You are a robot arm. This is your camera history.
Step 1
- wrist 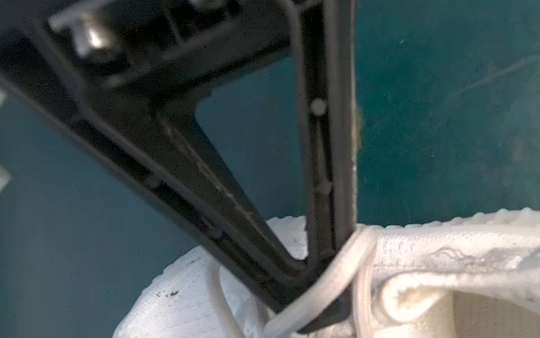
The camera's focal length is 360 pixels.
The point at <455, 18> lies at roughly 17.4 centimeters from the camera.
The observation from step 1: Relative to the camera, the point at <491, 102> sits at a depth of 15.7 centimeters.
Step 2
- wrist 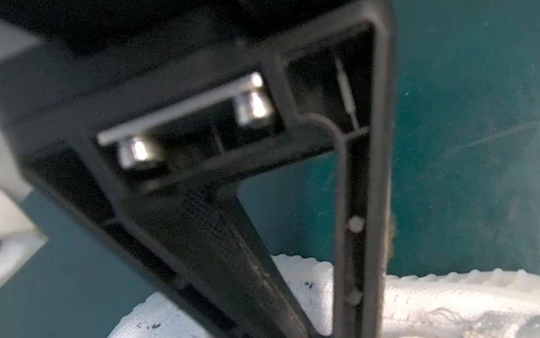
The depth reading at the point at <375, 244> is 6.8 centimeters.
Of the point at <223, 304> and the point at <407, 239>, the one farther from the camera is the point at <407, 239>.
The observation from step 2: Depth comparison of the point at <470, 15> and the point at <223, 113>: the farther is the point at <470, 15>.
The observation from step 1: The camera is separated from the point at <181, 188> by 7.5 centimeters.
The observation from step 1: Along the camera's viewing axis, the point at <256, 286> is 9.1 centimeters out.
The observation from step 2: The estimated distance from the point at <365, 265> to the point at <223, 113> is 3.8 centimeters.
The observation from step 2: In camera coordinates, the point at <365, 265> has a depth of 7.1 centimeters.
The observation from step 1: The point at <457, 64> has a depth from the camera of 16.9 centimeters.
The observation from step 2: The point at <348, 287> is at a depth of 7.5 centimeters.
